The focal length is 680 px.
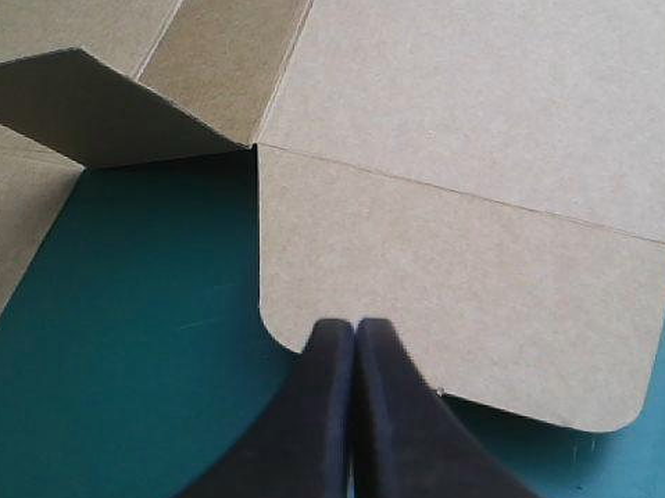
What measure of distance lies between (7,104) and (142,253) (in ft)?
0.267

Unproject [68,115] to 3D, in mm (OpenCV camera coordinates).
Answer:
(-104, -53, 271)

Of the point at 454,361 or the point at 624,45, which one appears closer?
the point at 454,361

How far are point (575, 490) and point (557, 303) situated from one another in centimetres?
6.8

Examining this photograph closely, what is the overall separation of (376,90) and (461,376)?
15.6 centimetres

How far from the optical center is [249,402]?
26.4 cm

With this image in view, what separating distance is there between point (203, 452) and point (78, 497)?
45 mm

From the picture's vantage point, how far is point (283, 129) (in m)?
0.326

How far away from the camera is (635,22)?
34.9cm

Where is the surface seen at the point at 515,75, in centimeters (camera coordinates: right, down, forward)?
(9.2, -8.7, 33.8)

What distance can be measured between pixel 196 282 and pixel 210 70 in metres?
0.118

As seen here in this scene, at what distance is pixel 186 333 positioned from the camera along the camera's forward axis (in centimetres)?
28.2

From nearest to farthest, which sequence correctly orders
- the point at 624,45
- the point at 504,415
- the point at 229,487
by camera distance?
the point at 229,487 → the point at 504,415 → the point at 624,45

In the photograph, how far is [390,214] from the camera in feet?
0.978

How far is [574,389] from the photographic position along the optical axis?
0.248m

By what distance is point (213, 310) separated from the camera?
0.286m

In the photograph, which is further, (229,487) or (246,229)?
(246,229)

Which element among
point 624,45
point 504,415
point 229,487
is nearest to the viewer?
point 229,487

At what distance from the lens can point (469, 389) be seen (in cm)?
25.0

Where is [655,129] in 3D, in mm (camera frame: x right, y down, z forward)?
(149, -55, 311)

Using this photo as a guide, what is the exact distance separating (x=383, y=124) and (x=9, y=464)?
0.685 ft

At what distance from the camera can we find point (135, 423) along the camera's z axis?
10.43 inches
